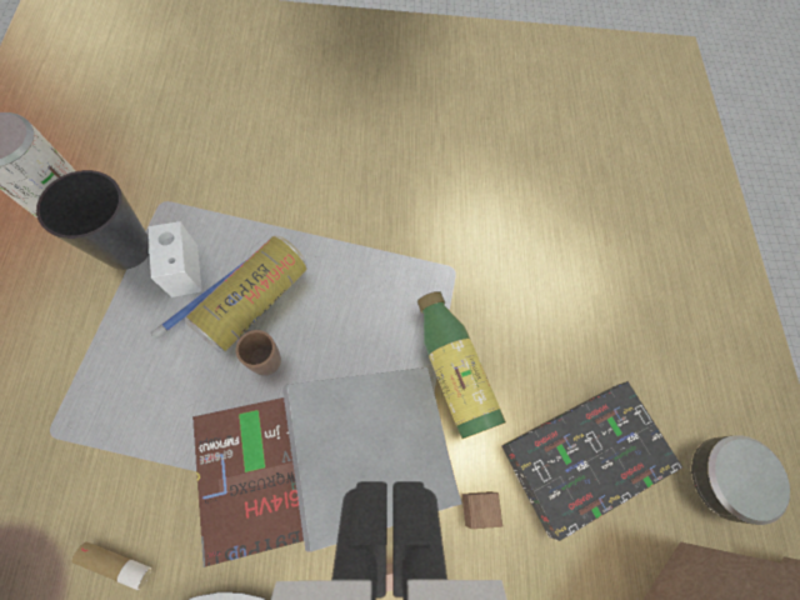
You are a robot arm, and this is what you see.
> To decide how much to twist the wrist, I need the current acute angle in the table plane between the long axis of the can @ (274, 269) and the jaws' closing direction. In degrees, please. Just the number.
51
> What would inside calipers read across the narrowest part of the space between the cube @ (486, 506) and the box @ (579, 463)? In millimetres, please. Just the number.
32
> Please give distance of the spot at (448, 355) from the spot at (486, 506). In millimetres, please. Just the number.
148
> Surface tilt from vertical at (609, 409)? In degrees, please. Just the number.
90
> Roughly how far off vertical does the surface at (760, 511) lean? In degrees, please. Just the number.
90
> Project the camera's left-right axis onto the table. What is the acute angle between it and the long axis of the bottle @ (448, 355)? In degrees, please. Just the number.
70
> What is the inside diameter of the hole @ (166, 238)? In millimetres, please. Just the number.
16
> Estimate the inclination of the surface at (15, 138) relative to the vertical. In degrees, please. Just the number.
90
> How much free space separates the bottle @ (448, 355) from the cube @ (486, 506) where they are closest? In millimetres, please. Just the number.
51
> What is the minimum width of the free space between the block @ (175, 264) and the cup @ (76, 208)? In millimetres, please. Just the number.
13
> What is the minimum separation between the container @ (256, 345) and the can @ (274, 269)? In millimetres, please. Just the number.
14
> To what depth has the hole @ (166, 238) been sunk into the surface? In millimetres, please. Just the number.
13
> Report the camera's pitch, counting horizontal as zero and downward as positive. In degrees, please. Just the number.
69
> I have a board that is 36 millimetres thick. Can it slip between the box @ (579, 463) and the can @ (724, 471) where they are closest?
No
